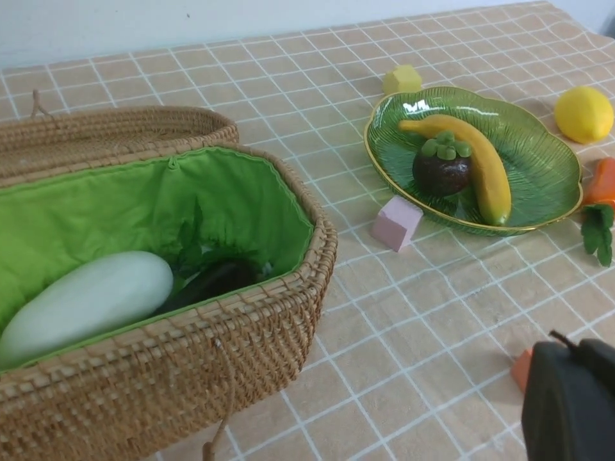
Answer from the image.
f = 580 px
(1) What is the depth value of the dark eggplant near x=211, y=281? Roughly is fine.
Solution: 44 centimeters
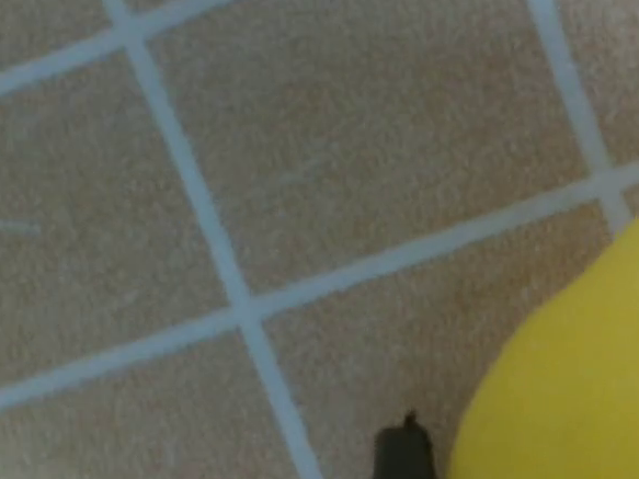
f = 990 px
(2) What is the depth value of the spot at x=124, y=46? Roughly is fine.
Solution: 13 centimeters
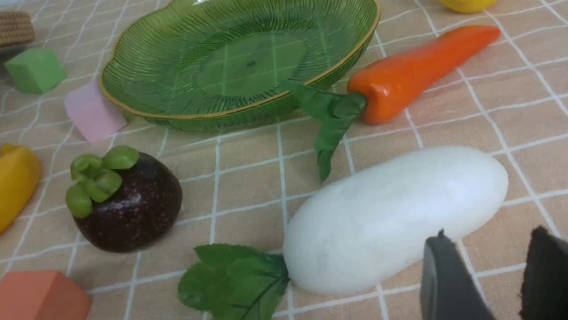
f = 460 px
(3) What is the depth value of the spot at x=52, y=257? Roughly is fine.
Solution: 32 centimeters
